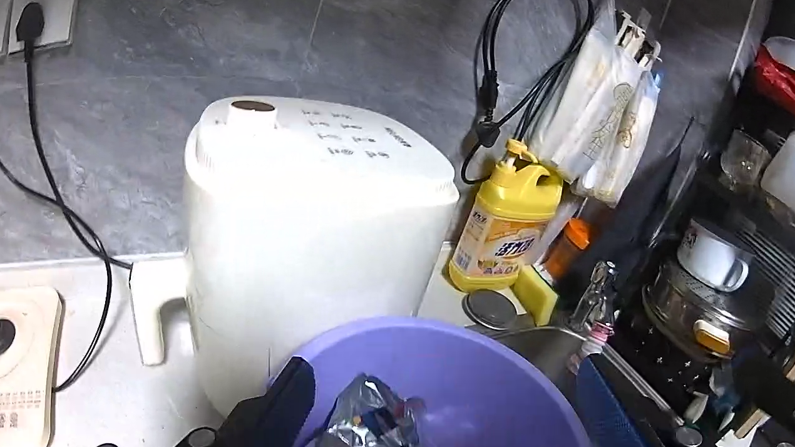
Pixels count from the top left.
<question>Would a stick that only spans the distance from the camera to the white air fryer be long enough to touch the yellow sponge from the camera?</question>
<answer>No.</answer>
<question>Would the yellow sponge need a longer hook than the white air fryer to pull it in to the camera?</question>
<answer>Yes.</answer>
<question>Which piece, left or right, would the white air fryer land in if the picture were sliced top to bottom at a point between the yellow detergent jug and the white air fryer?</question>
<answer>Left.</answer>
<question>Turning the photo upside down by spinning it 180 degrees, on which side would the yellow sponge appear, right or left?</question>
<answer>Left.</answer>
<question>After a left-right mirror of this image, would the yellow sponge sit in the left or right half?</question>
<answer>Left.</answer>
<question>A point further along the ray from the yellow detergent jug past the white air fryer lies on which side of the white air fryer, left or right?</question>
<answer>Left.</answer>
